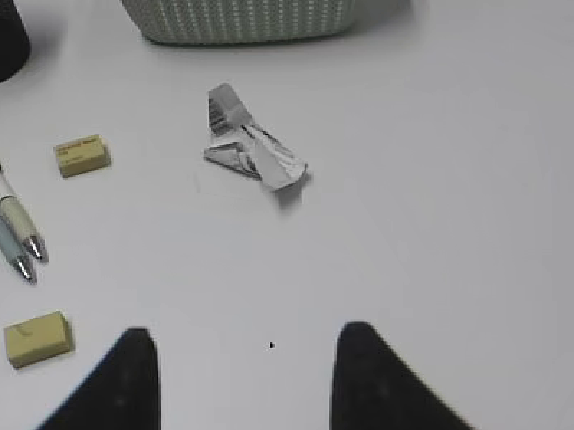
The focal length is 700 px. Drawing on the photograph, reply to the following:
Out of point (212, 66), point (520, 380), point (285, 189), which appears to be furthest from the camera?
point (212, 66)

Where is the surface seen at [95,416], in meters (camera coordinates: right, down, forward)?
(-0.024, 0.025, 0.086)

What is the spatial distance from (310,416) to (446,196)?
15.9 cm

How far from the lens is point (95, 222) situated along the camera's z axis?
0.424 m

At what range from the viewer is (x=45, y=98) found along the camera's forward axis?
19.59 inches

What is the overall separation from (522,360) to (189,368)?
0.168m

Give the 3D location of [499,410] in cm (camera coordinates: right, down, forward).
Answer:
(10.2, 9.4, 34.2)

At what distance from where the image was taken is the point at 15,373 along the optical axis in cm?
36.4

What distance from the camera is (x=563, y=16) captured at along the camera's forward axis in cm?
52.2

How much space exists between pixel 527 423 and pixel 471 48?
273 millimetres

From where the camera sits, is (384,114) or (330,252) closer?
(330,252)

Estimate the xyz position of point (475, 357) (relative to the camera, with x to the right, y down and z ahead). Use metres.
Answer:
(0.095, 0.072, 0.359)

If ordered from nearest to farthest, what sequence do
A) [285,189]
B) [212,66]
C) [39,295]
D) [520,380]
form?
[520,380] → [39,295] → [285,189] → [212,66]

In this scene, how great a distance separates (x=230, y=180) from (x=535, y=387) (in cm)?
21.0

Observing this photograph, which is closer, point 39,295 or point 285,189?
point 39,295

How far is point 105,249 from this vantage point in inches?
16.20

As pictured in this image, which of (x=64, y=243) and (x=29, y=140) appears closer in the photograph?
(x=64, y=243)

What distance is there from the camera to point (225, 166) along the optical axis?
1.473 ft

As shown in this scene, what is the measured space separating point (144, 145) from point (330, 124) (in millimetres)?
123

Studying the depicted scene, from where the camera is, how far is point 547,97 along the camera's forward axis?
0.471 meters

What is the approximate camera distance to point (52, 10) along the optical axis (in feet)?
1.845

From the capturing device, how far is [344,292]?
386 millimetres

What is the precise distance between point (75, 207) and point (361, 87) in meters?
0.207
